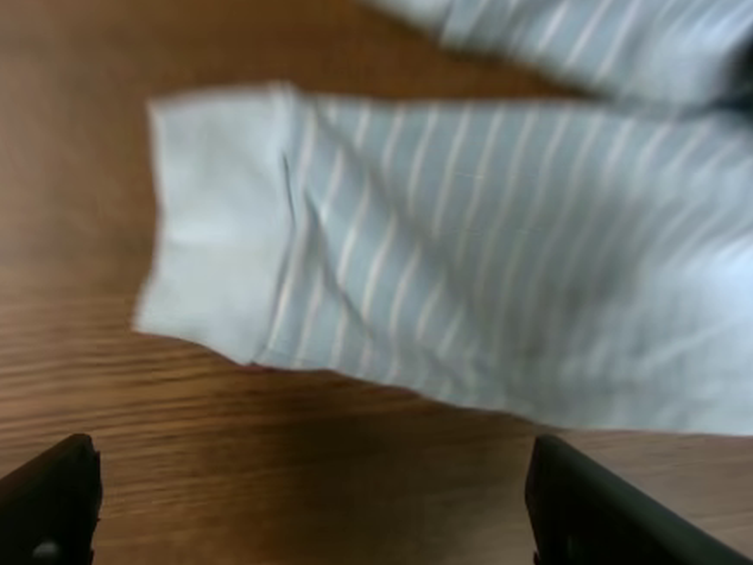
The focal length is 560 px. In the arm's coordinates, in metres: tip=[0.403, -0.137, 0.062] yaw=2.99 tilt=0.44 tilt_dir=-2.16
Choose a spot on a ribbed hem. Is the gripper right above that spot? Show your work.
Ribbed hem: pixel (223, 132)
Going straight down, the gripper lands at: (272, 374)
Gap right in the image: about -0.014 m
Gap up in the image: about 0.064 m
Image right, in the arm's axes = (cos(yaw), sin(yaw)) = (cos(2.99), sin(2.99)) = (-0.989, 0.151)
Image up, in the arm's axes = (-sin(yaw), cos(yaw)) = (-0.151, -0.989)
Move = gap right * image right + gap up * image up = -0.014 * (-0.989, 0.151) + 0.064 * (-0.151, -0.989) = (0.004, -0.065) m
New position = tip + move = (0.403, -0.137) + (0.004, -0.065) = (0.407, -0.202) m
Length of the move = sqrt(0.004^2 + (-0.065)^2) = 0.065 m
Lined up (within 0.02 m)? 0.065 >= 0.02, so no
